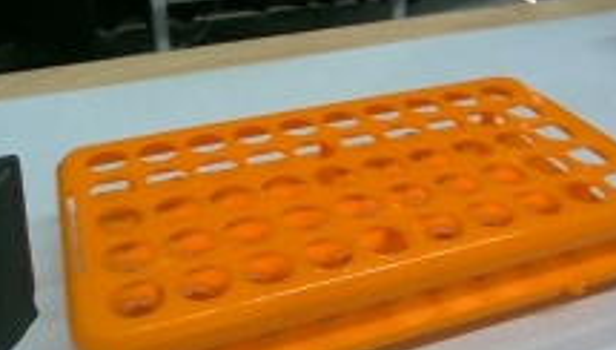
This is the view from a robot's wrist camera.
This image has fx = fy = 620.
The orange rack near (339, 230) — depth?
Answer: About 23.5 cm.
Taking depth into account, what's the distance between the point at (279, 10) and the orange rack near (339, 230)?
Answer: Around 222.8 cm.
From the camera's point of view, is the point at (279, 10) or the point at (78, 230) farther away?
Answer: The point at (279, 10) is the more distant one.
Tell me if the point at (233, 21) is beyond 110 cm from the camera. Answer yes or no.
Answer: Yes
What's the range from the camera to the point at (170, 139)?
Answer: The camera is 28.9 cm from the point at (170, 139).
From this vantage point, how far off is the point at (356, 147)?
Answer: Maybe 28.7 cm.
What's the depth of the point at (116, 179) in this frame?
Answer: That's 26.3 cm.
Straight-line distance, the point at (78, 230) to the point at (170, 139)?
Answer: About 7.2 cm, straight-line.
